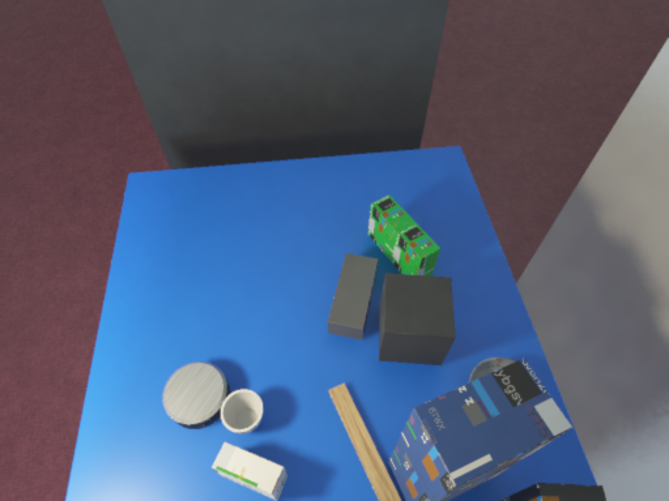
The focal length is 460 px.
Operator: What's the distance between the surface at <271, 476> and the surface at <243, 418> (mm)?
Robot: 109
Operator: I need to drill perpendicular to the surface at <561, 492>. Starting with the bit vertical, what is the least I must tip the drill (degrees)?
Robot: 0
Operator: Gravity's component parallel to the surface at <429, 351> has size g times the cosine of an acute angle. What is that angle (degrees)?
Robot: 0
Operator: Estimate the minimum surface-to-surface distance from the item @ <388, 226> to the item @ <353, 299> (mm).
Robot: 32
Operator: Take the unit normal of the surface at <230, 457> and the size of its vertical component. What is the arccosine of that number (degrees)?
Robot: 0
